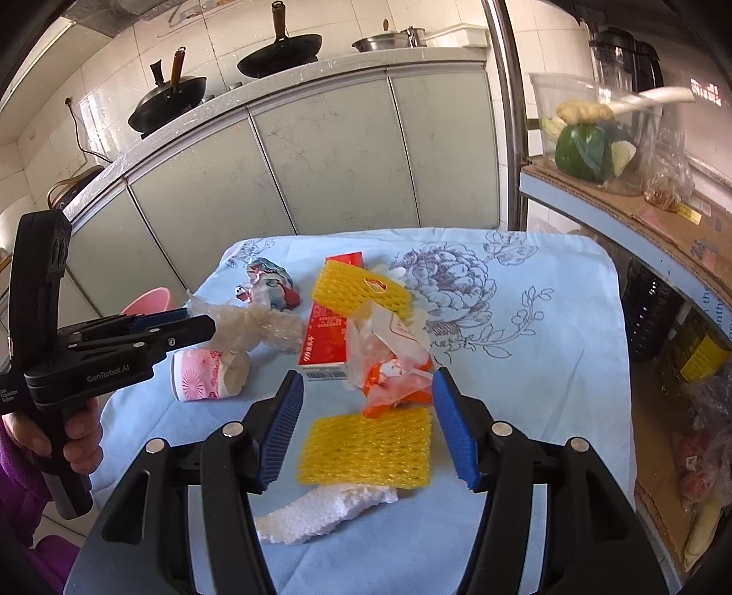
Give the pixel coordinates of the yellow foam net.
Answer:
[366, 451]

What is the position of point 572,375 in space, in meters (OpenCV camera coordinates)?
(0.147, 0.052, 0.158)

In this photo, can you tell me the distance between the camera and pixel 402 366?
0.168 m

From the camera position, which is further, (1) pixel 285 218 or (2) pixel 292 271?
(1) pixel 285 218

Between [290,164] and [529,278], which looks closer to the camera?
[529,278]

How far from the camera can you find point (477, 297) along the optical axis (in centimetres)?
24.1

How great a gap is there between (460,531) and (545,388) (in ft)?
0.362

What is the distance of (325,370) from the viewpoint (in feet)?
0.676

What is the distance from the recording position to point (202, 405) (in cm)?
22.0

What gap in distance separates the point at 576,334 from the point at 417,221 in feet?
2.657

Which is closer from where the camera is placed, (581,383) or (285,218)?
(581,383)

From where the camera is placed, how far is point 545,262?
225 mm

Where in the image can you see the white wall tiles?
(109, 115)

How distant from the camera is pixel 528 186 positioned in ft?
1.222

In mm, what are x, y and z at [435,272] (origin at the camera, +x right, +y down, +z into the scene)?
(68, -30, 277)

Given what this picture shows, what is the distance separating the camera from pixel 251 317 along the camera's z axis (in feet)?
0.700

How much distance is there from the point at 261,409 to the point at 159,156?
2.599 feet

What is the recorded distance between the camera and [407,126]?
0.718 m

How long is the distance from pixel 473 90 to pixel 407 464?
1.025 meters
